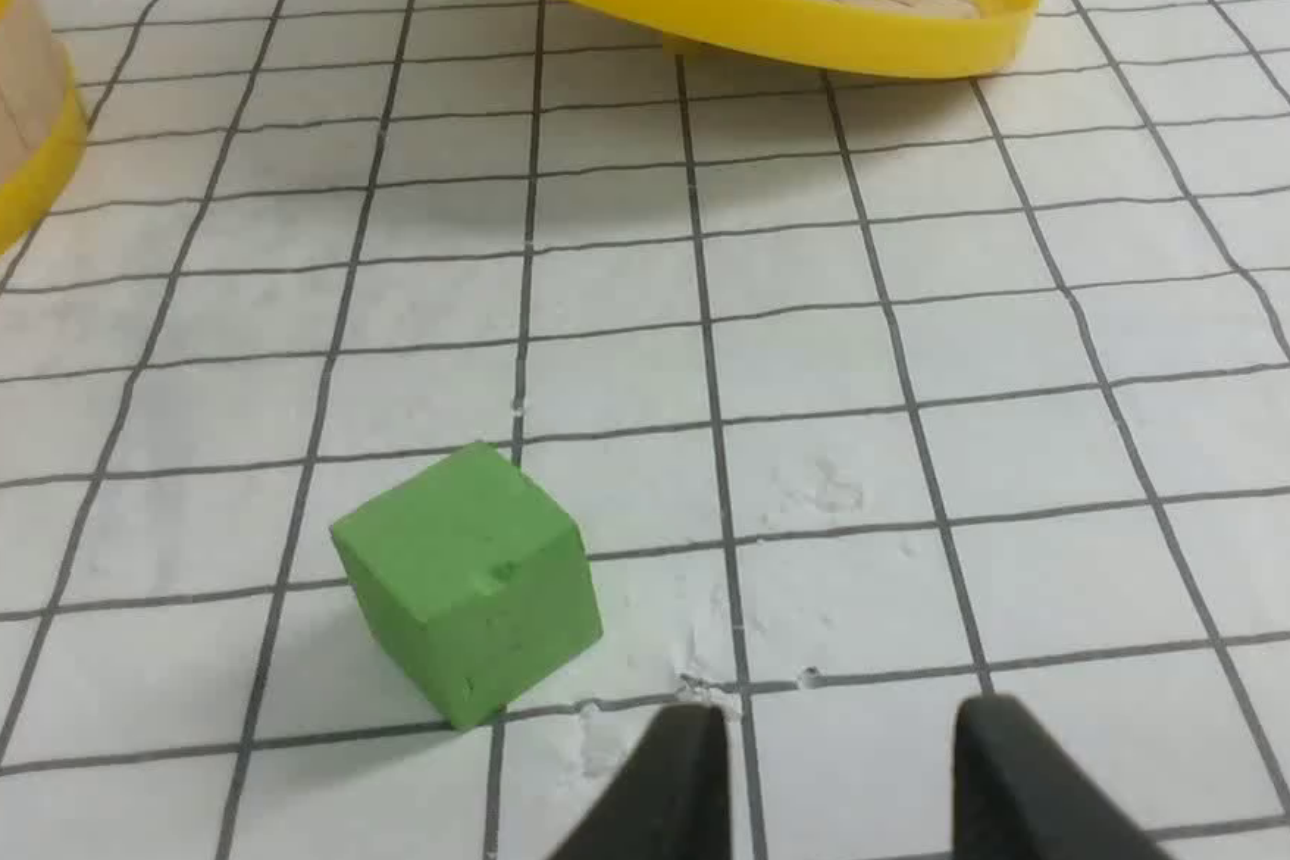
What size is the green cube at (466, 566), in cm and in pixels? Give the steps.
Real size ≈ 4.6 cm
Edge pixels: (411, 479), (538, 681)
Apparent size = √((538 − 411)² + (681 − 479)²) = 239 px
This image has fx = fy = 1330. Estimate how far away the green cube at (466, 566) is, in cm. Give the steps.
Depth = focal length × real size ÷ apparent size = 1330 × 4.6 ÷ 239 = 25.6 cm
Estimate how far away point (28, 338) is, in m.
0.354
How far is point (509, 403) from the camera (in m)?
0.328
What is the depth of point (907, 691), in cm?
25.9
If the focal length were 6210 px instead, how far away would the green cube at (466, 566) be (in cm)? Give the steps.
Depth = focal length × real size ÷ apparent size = 6210 × 4.6 ÷ 239 = 119.5 cm
